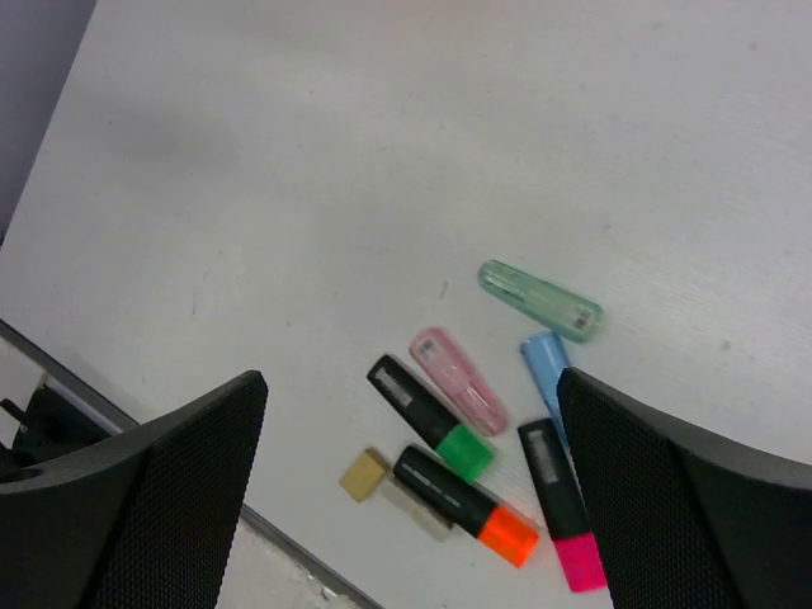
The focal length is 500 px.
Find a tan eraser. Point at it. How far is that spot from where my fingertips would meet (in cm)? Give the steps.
Where the fingertips would meet: at (411, 372), depth ≈ 14.9 cm
Tan eraser: at (363, 473), depth ≈ 35.5 cm
Forward = object depth - fingertip depth = 35.5 - 14.9 = 20.6 cm
Right of the fingertips ≈ -3.6 cm
Down from the fingertips ≈ 9.7 cm
Distance = √(forward² + right² + down²) = √(20.6² + (-3.6)² + 9.7²) = 23.1 cm
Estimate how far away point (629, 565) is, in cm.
10.2
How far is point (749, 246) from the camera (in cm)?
29.7
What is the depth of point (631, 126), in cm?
32.3
